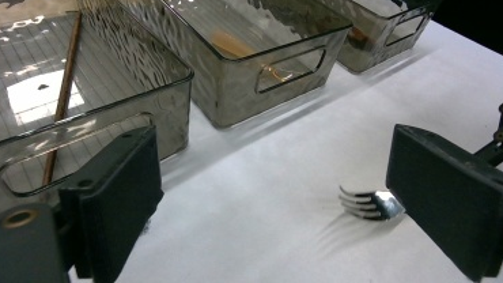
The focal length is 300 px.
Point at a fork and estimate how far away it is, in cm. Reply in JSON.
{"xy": [374, 204], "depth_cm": 22.3}
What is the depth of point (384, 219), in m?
0.225
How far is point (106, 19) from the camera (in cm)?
28.6
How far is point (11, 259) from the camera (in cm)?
4.8
